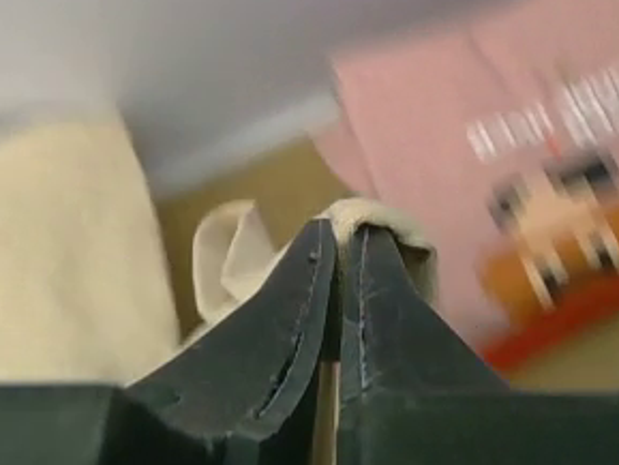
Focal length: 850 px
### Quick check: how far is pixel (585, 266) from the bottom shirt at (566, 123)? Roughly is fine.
4 in

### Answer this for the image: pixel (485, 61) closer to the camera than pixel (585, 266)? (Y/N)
N

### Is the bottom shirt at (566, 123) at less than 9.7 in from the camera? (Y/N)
N

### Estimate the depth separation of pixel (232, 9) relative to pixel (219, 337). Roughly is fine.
21 in

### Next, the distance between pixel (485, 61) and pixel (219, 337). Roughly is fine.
20 in

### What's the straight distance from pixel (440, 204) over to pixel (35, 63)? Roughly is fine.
12 in

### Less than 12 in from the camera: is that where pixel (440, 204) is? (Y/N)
N

